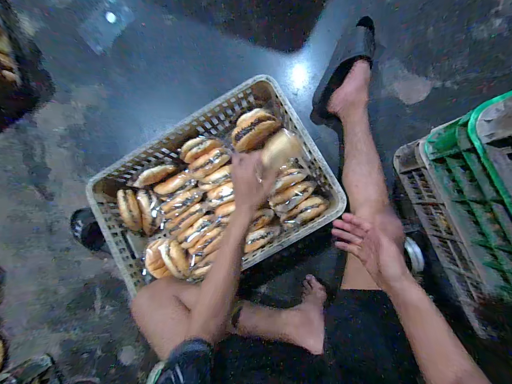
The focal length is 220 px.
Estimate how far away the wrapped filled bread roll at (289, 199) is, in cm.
62.4
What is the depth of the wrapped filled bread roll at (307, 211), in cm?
60.8
